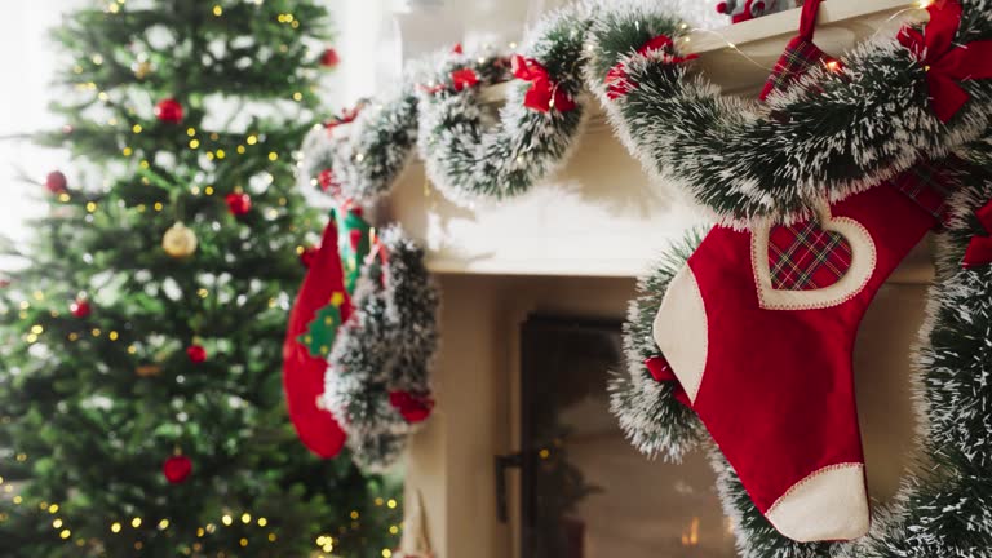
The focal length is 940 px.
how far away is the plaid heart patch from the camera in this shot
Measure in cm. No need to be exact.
91

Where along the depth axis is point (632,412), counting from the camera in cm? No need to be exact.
100

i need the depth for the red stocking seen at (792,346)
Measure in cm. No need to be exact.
89

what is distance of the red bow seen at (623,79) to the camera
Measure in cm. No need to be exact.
92

